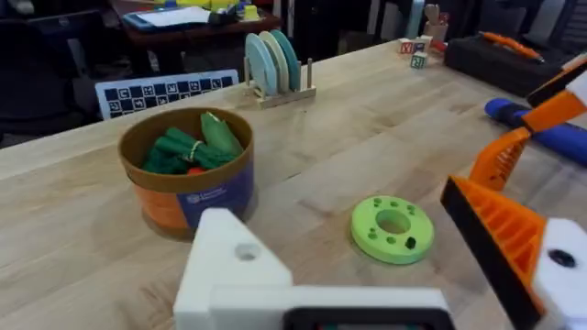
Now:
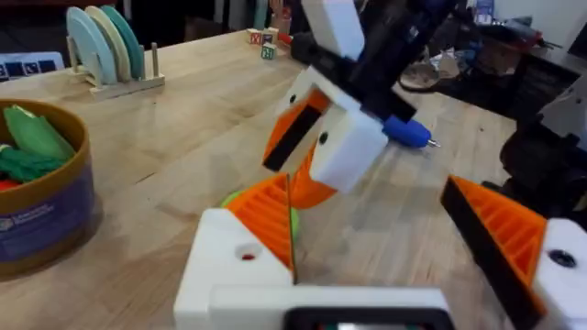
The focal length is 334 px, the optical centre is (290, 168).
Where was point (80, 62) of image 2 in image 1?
[251, 78]
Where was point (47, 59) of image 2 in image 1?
[227, 75]
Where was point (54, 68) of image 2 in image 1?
[231, 83]
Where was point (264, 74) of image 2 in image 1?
[412, 84]
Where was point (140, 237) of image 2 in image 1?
[284, 226]
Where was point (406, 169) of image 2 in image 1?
[585, 194]
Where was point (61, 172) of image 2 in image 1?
[233, 164]
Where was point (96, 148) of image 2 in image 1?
[257, 148]
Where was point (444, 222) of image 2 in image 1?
out of view
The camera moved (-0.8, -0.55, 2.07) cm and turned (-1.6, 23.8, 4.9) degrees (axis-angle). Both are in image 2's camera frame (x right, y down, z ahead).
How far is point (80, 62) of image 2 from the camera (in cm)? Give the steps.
Match in image 1: (251, 78)
Lens distortion: small
With the camera's turn undone = (251, 78) rotated by (1.6, -23.8, -4.9) degrees = (83, 64)
Shift in x = 83 - 80 = 3 px, too small to triangulate
Depth by eye ≈ 56.6 cm
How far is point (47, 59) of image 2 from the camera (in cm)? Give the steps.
Match in image 1: (227, 75)
Lens distortion: small
With the camera's turn undone = (227, 75) rotated by (1.6, -23.8, -4.9) degrees = (48, 59)
Shift in x = 48 - 47 = 1 px, too small to triangulate
Depth by eye ≈ 130.9 cm
